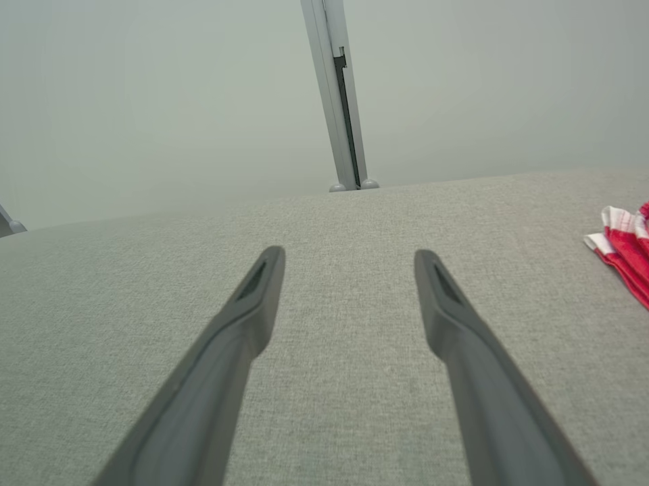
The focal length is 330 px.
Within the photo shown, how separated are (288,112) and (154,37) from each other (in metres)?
0.27

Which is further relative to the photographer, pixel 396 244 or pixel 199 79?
pixel 199 79

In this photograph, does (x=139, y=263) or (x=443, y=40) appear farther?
(x=443, y=40)

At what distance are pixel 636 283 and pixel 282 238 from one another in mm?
283

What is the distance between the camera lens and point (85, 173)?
0.82 m

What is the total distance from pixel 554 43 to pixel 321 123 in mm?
417

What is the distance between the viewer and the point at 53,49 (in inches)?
26.01

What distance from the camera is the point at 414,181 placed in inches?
26.45

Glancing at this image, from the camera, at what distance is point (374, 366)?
19.3 cm

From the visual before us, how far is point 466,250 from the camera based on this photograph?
260 mm

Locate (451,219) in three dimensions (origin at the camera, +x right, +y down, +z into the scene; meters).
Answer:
(0.120, -0.023, 0.304)

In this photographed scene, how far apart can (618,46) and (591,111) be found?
0.10 meters

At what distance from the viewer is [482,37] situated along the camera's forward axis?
50.7cm

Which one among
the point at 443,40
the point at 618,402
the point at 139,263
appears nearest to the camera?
the point at 618,402

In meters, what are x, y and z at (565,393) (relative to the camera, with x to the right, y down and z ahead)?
(0.124, 0.078, 0.157)

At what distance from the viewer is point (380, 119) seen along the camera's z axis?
61.8 cm

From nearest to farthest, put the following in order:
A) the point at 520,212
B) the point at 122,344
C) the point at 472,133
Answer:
the point at 122,344 < the point at 520,212 < the point at 472,133

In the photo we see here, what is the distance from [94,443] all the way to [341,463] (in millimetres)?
146

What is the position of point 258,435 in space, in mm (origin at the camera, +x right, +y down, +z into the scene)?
(-35, 102, 177)

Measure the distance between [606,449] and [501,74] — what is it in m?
0.58

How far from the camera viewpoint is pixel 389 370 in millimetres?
189

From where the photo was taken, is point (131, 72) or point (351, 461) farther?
point (131, 72)

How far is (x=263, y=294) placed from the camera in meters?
0.09
